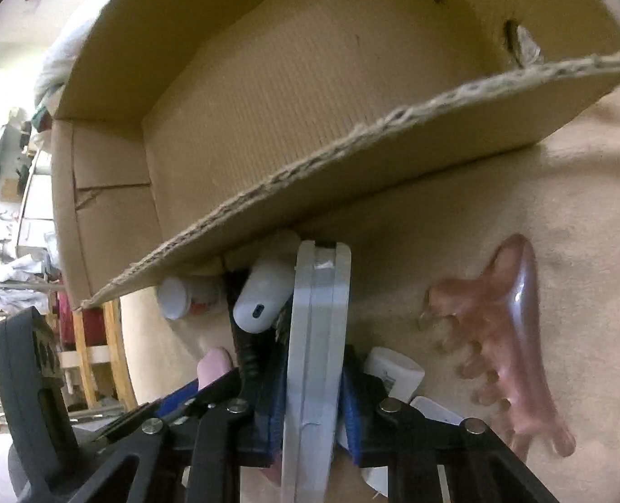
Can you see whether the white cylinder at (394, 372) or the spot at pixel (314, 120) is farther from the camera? The spot at pixel (314, 120)
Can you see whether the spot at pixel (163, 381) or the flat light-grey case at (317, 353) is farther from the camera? The spot at pixel (163, 381)
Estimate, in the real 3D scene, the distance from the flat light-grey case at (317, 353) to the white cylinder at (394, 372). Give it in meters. Approx. 0.035 m
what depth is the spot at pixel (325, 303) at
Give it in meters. Approx. 0.097 m
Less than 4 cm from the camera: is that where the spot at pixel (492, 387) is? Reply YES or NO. NO
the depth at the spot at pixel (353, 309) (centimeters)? Approx. 12.8 cm
